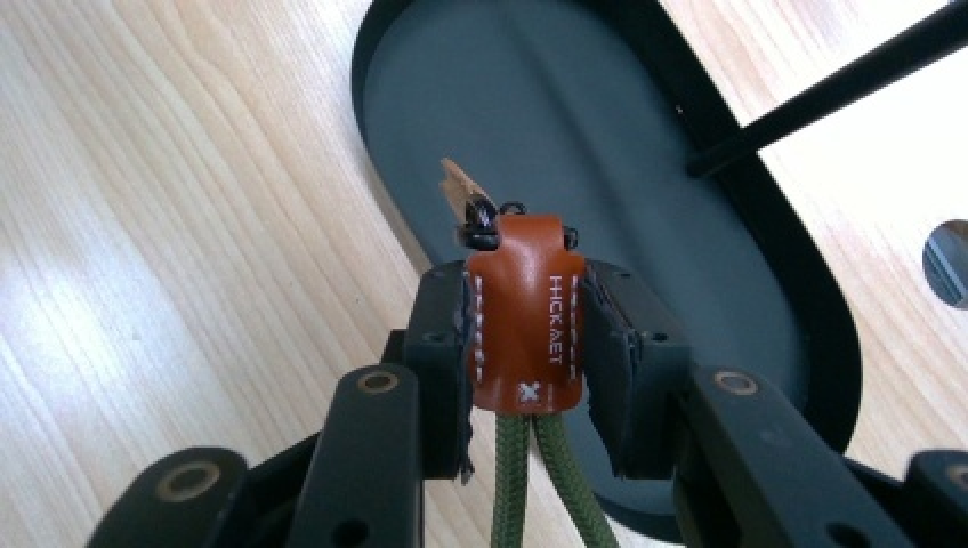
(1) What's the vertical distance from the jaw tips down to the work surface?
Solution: I'd estimate 0.126 metres.
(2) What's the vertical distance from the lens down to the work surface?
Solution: It's 0.237 metres up.
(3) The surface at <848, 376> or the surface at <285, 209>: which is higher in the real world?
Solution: It's the surface at <848, 376>.
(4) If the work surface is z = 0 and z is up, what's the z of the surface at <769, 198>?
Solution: It's 0.023 metres up.
